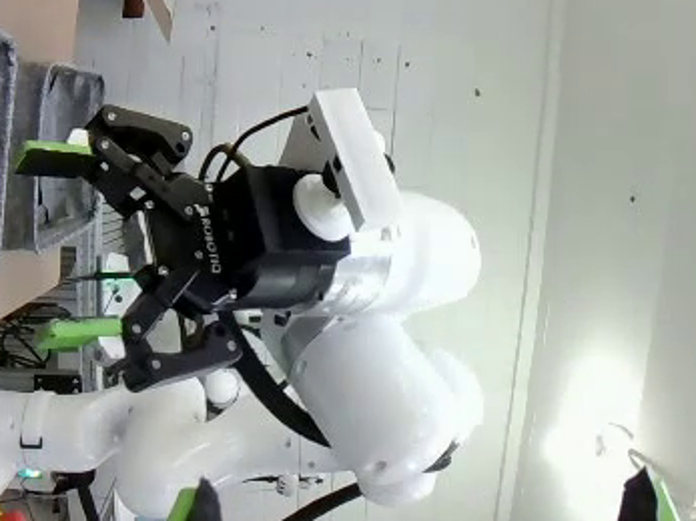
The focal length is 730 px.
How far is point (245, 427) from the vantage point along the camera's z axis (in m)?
0.903

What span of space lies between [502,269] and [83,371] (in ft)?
8.497

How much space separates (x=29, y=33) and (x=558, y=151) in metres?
3.316

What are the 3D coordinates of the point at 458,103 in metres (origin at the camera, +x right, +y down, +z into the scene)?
(0.598, -0.867, 3.902)

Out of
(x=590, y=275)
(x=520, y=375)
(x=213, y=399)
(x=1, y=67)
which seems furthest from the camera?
(x=520, y=375)

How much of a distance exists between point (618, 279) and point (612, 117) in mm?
757

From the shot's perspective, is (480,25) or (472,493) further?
(472,493)

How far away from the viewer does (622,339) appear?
9.715 ft

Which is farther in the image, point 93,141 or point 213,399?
point 213,399

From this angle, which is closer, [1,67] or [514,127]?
[1,67]

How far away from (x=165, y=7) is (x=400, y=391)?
2.859 meters

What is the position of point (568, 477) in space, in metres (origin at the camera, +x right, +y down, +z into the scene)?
(1.093, 1.073, 3.386)

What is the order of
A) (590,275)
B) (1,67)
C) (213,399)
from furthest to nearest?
(590,275)
(213,399)
(1,67)

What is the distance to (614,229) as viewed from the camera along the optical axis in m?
3.113

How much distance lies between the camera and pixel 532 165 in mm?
3961

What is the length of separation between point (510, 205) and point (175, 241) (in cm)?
376.0

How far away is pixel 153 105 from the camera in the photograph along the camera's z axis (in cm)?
374.8

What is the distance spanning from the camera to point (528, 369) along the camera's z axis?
13.348ft

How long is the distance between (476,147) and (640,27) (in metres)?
1.248

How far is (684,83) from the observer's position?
253.8cm

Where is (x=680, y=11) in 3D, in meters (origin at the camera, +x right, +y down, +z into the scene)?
(1.300, -1.008, 2.564)

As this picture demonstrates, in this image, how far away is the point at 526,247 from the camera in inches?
157.94

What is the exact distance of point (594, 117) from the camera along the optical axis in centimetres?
337.2
